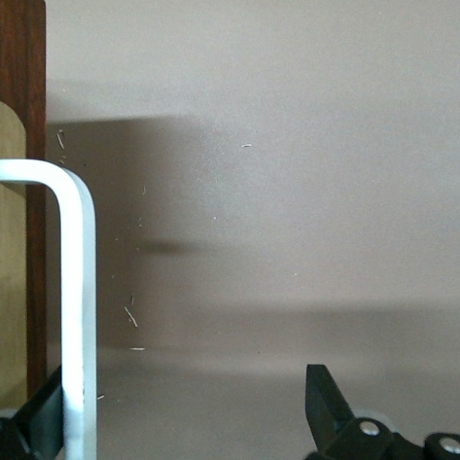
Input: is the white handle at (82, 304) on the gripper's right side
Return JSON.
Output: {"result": false}
